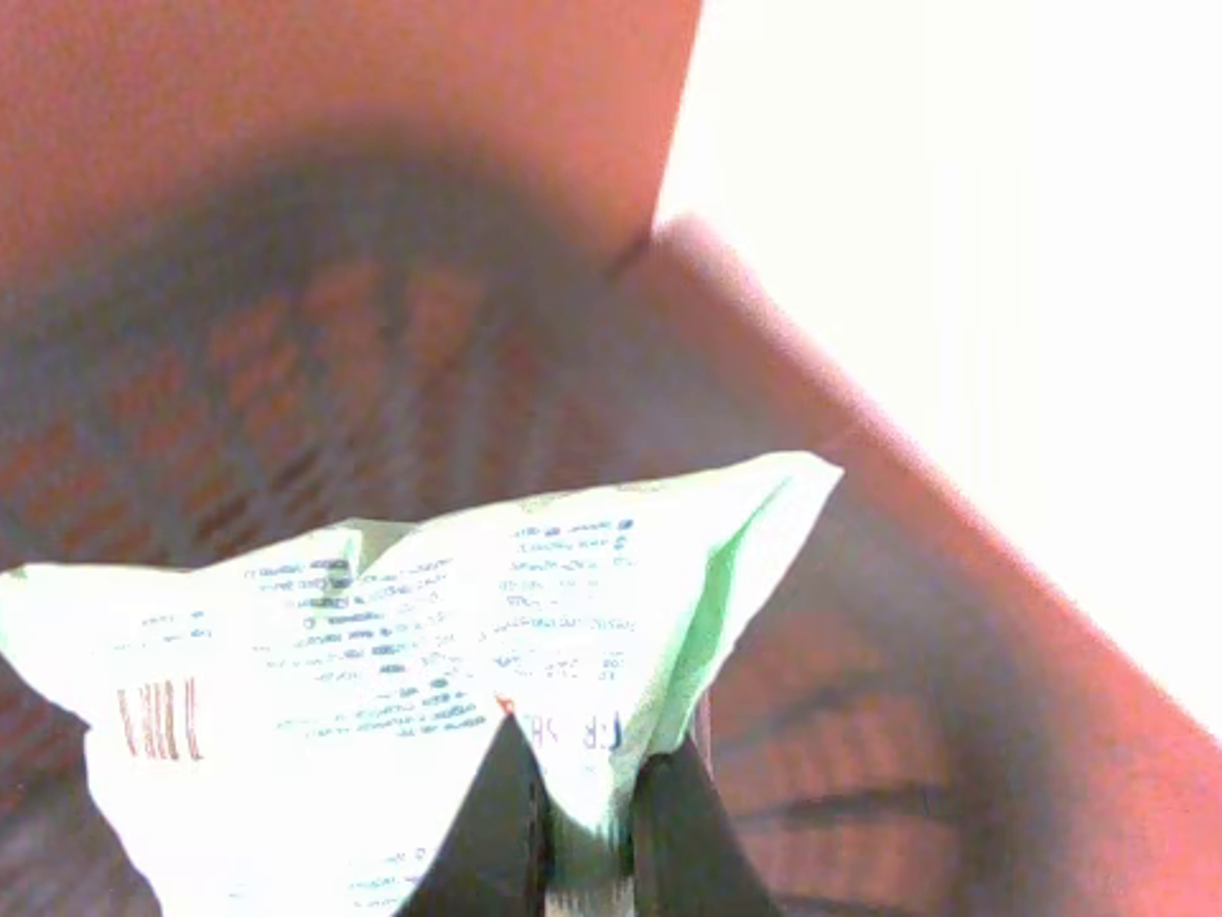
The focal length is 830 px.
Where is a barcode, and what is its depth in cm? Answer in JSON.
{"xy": [154, 709], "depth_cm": 12.0}
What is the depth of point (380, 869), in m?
0.110
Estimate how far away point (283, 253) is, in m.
0.362
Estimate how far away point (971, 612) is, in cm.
55.5
